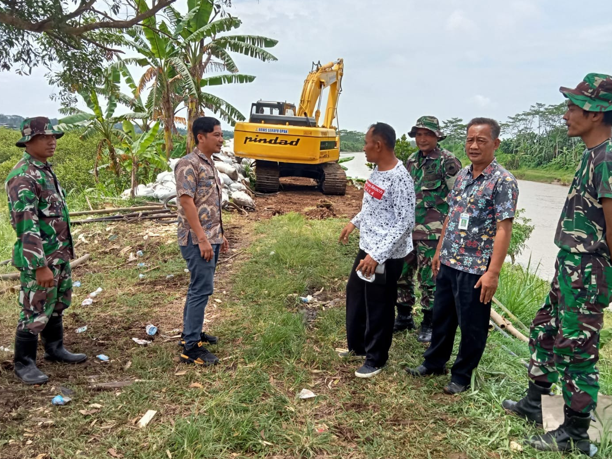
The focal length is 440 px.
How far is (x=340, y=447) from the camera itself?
8.00 feet

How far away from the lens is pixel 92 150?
2168 centimetres

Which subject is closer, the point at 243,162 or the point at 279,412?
the point at 279,412

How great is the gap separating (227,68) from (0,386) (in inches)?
419

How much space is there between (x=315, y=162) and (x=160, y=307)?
23.4 ft

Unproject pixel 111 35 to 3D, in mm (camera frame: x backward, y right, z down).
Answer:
(-4564, -2001, -1995)

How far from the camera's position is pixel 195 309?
324cm

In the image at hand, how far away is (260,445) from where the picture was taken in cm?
243

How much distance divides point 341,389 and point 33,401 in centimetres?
196

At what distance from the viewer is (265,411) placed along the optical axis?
2703 mm

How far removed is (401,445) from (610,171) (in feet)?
5.80

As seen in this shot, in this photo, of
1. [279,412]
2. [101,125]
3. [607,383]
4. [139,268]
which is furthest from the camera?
[101,125]

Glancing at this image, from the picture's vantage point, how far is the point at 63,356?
3.28 meters

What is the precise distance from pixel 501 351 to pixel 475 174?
5.30ft

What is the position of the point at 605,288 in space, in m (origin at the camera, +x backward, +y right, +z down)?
(-2.16, 1.48, 0.29)

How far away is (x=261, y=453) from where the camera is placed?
2.38 meters

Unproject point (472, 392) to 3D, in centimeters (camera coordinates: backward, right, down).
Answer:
(-285, 108, 106)

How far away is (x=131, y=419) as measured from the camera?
8.63ft

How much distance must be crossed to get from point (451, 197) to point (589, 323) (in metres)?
1.11

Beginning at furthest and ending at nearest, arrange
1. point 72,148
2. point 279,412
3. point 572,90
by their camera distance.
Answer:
point 72,148
point 279,412
point 572,90

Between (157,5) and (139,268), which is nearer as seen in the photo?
(157,5)

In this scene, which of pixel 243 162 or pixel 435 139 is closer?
pixel 435 139

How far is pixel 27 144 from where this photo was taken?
9.57ft
